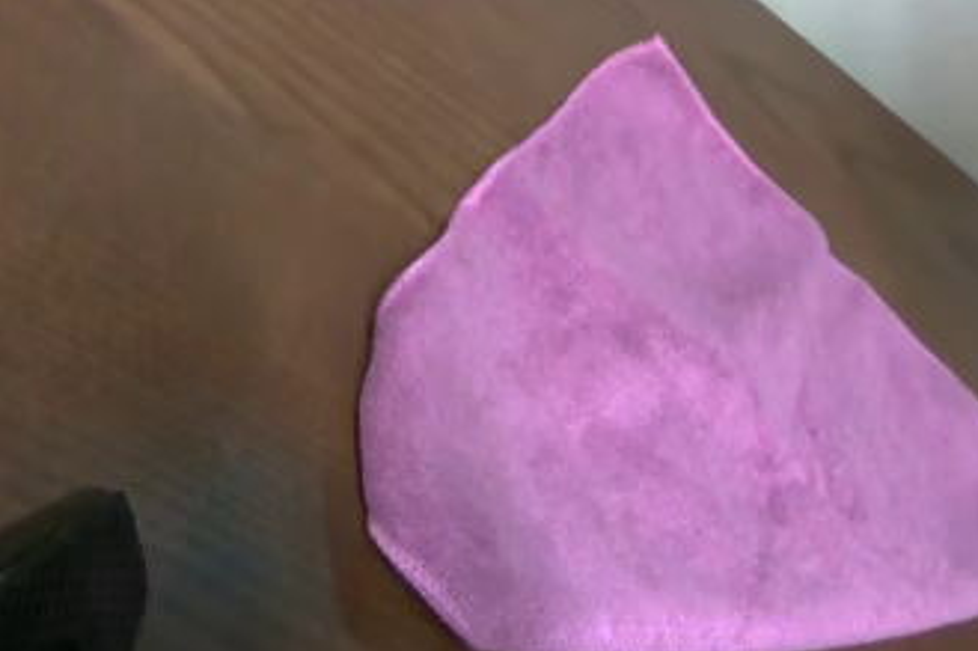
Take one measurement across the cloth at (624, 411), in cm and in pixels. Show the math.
Physical size ≈ 19.4 cm
Endpoints: (452, 217), (832, 647)
Size in pixels = sqrt((832 - 452)^2 + (647 - 217)^2) = 574 px
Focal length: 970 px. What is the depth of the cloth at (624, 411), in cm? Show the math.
Depth = focal length * physical size / size in pixels = 970 * 19.4 / 574 = 32.8 cm
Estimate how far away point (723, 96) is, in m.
0.518
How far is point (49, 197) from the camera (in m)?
0.241
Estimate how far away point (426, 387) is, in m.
0.280
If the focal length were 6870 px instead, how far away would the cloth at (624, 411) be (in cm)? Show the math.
Depth = focal length * physical size / size in pixels = 6870 * 19.4 / 574 = 232.2 cm
